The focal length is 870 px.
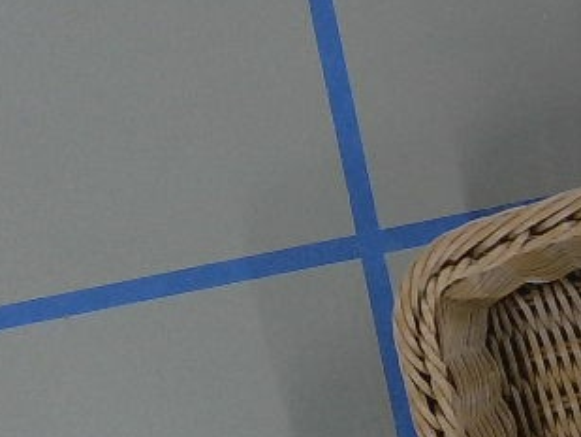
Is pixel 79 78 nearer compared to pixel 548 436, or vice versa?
pixel 548 436

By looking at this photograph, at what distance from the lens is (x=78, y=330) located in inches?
14.86

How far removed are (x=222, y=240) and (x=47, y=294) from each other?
3.11 inches

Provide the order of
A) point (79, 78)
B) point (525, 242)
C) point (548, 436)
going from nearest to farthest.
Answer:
point (525, 242) → point (548, 436) → point (79, 78)

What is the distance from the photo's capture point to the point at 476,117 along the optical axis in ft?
1.188

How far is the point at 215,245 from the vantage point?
1.220ft

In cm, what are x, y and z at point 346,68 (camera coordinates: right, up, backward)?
(2.4, 6.3, -36.6)

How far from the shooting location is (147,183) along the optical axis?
0.373 meters

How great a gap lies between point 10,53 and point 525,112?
220 millimetres

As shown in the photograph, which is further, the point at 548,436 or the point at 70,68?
the point at 70,68

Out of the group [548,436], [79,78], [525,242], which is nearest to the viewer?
[525,242]

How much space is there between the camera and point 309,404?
37.0 centimetres

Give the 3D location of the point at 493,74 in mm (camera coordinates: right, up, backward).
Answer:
(85, 60, -361)

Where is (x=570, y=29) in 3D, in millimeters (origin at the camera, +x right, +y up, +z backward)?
(116, 79, -358)

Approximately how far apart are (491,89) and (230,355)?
0.157m

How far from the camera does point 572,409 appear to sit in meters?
0.348

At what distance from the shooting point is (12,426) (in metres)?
0.381

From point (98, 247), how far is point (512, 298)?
6.87 inches

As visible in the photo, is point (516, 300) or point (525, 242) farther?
point (516, 300)

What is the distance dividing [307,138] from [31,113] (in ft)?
0.390

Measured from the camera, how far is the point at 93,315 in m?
0.377

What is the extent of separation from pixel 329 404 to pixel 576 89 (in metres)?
0.167

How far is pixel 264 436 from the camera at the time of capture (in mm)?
372
